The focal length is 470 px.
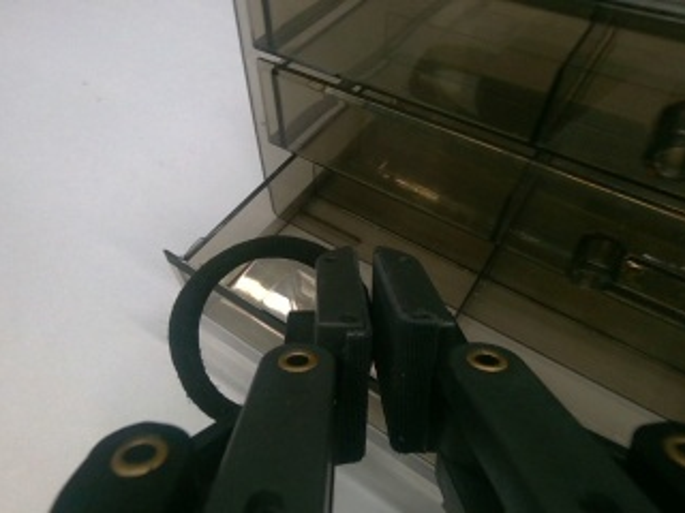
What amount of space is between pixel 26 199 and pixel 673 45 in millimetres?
215

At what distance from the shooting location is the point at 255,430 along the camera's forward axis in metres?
0.053

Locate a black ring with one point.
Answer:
(193,321)

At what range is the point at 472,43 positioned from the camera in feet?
0.313

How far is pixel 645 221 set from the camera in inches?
4.01

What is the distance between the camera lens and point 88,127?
0.216m

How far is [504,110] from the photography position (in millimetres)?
102

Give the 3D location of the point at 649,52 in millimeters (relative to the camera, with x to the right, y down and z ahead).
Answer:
(51, -34, 80)

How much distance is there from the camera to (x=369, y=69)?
113 mm

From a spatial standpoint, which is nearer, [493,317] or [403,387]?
[403,387]

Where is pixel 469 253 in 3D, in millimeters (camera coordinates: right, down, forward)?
(43, -1, 162)

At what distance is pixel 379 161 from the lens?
133 millimetres

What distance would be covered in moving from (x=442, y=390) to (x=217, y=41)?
10.09 inches

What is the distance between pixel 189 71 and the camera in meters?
0.244

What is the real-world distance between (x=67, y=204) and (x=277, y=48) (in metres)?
0.120

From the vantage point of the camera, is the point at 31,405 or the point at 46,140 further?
the point at 46,140

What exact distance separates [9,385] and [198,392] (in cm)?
9.3

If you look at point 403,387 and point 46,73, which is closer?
point 403,387
